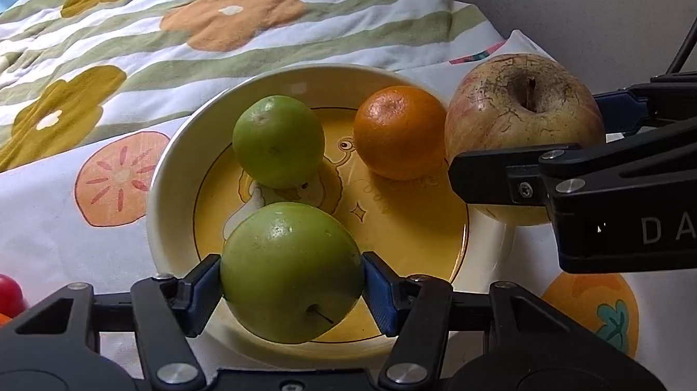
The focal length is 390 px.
- Is the green apple at column 291, row 264 on the right-hand or left-hand side of the large russet apple at column 514, row 100 in this picture?
[A] right [B] left
- [B] left
- Compared with the large russet apple at column 514, row 100, is the green apple at column 291, row 264 down or up in the picture?
[A] down [B] up
- [A] down
- In this photo, which way must the large russet apple at column 514, row 100 travel vertically to reach the yellow bowl at column 416, row 225: up or down?
[A] up [B] down
- [B] down
- Suppose the green apple at column 291, row 264 doesn't move. Would the yellow bowl at column 416, row 225 have to travel farther from the camera or closer to the camera to reach it?
[A] farther [B] closer
- [B] closer
- The green apple at column 291, row 264 narrower than 9 cm?
[A] No [B] Yes
- [B] Yes
- Benchmarked against the yellow bowl at column 416, row 225, is the large russet apple at column 514, row 100 farther or closer from the viewer's standpoint?
[A] farther [B] closer
- [B] closer
- quick one: does the yellow bowl at column 416, row 225 move right or left to get to the green apple at column 291, row 264?
[A] right [B] left
- [B] left
